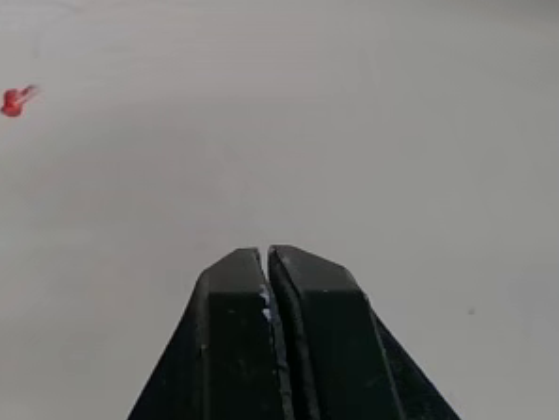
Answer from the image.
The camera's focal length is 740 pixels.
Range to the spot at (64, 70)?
about 21.4 cm
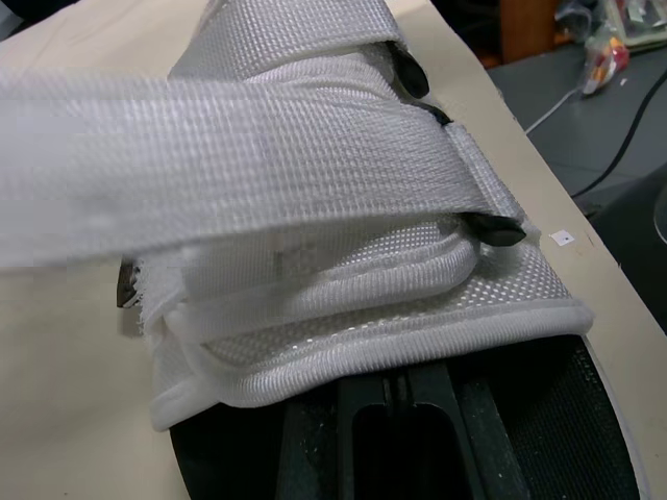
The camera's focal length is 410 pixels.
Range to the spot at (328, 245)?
about 6.4 cm
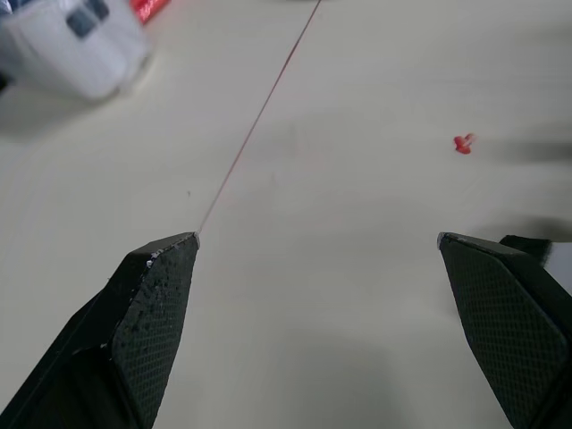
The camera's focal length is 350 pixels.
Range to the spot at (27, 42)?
about 26.2 cm
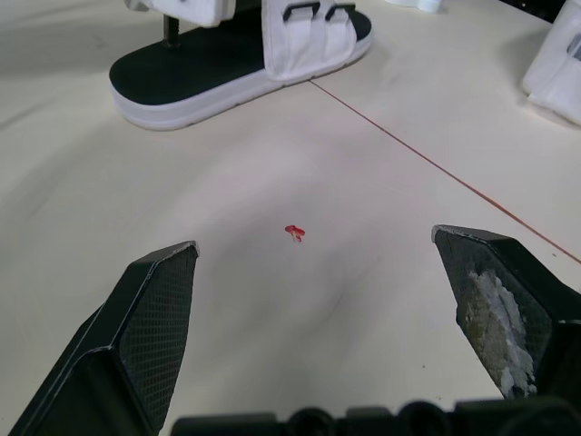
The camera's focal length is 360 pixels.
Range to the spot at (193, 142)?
about 24.8 cm
